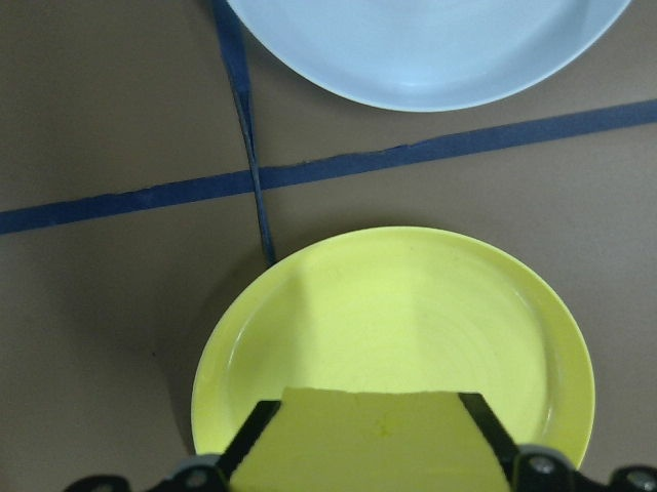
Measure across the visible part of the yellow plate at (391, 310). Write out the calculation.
True size ~ 18.0 cm
Edges: (210, 336), (585, 349)
Size in the image = sqrt((585 - 210)**2 + (349 - 336)**2) = 375 px
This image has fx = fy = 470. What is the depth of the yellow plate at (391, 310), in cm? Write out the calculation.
Distance from the camera = focal length * true size / size in the image = 470 * 18.0 / 375 = 22.6 cm
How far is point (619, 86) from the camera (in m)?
0.213
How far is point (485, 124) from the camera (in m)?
0.216
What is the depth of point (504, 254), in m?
0.215
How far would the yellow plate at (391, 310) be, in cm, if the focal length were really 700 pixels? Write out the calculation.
Distance from the camera = focal length * true size / size in the image = 700 * 18.0 / 375 = 33.6 cm
